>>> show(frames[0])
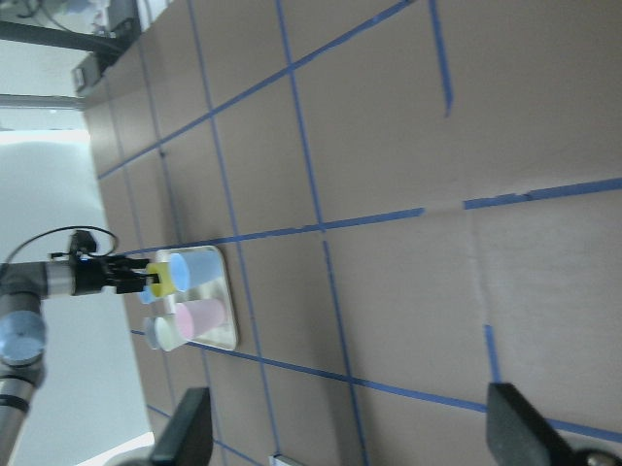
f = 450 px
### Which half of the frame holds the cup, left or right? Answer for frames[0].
left

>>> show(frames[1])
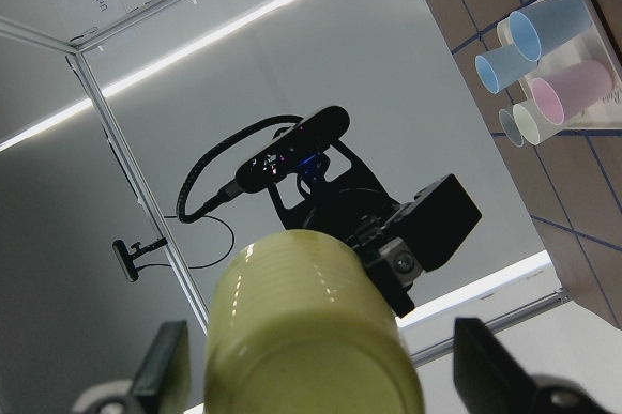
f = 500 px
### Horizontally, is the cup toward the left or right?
right

